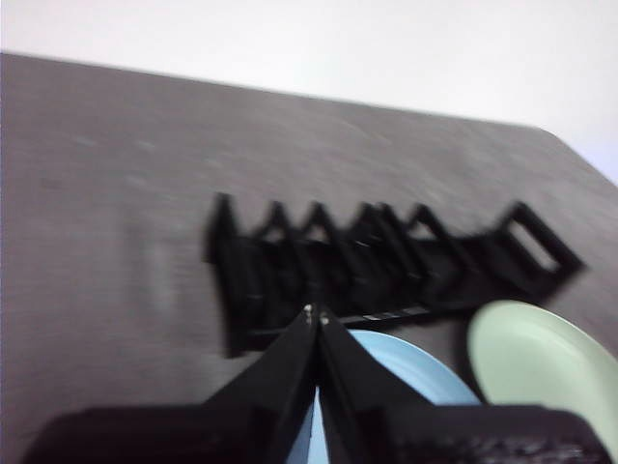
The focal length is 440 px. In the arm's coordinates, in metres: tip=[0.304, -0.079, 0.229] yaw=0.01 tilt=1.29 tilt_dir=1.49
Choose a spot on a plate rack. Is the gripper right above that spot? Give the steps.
Plate rack: pixel (387, 266)
Going straight down, the gripper lands: below the picture
Error right in the picture: about 0.120 m
Error up in the picture: about 0.227 m
Picture right, in the arm's axes = (cos(yaw), sin(yaw)) = (cos(0.01), sin(0.01)) = (1.000, 0.010)
Picture up, in the arm's axes = (-sin(yaw), cos(yaw)) = (-0.010, 1.000)
Move = error right * picture right + error up * picture up = 0.120 * (1.000, 0.010) + 0.227 * (-0.010, 1.000) = (0.118, 0.228) m
Goal = tip + move = (0.304, -0.079) + (0.118, 0.228) = (0.422, 0.149) m
Length of the move = sqrt(0.118^2 + 0.228^2) = 0.257 m
Lined up (within 0.02 m)? 0.257 >= 0.02, so no
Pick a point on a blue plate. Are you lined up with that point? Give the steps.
Blue plate: pixel (406, 365)
Going straight down, the gripper lands: below the picture
Error right in the picture: about 0.146 m
Error up in the picture: about 0.152 m
Picture right, in the arm's axes = (cos(yaw), sin(yaw)) = (cos(0.01), sin(0.01)) = (1.000, 0.010)
Picture up, in the arm's axes = (-sin(yaw), cos(yaw)) = (-0.010, 1.000)
Move = error right * picture right + error up * picture up = 0.146 * (1.000, 0.010) + 0.152 * (-0.010, 1.000) = (0.144, 0.153) m
Goal = tip + move = (0.304, -0.079) + (0.144, 0.153) = (0.448, 0.074) m
Length of the move = sqrt(0.144^2 + 0.153^2) = 0.210 m
Lined up (within 0.02 m)? 0.210 >= 0.02, so no
